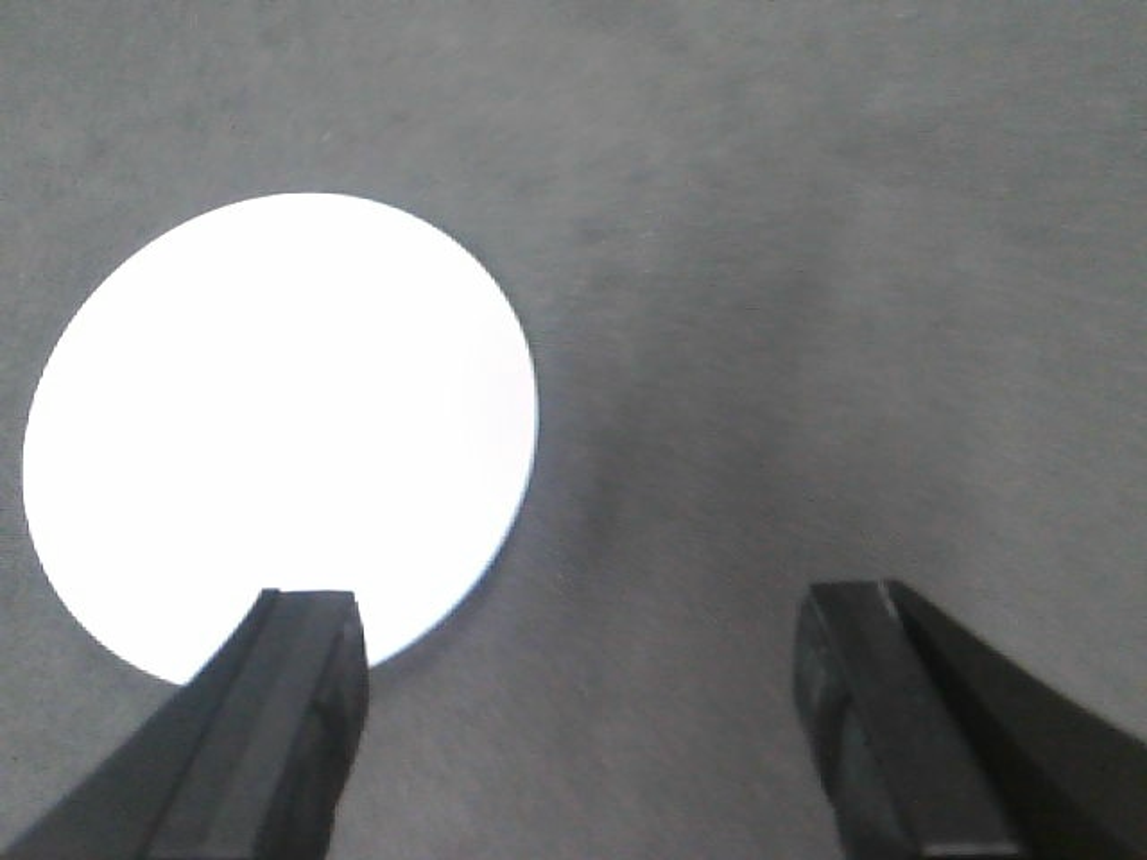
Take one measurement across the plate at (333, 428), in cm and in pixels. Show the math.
Actual span: about 19.0 cm
Edge pixels: (23, 459), (536, 408)
Apparent span = sqrt((536 - 23)^2 + (459 - 408)^2) = 516 px
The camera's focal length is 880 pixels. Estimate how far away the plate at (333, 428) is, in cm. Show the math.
Depth = focal length * actual span / apparent span = 880 * 19.0 / 516 = 32.4 cm
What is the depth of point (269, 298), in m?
0.35
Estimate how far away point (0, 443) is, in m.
0.34
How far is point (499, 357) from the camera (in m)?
0.34
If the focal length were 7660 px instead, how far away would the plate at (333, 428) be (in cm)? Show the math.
Depth = focal length * actual span / apparent span = 7660 * 19.0 / 516 = 282.1 cm
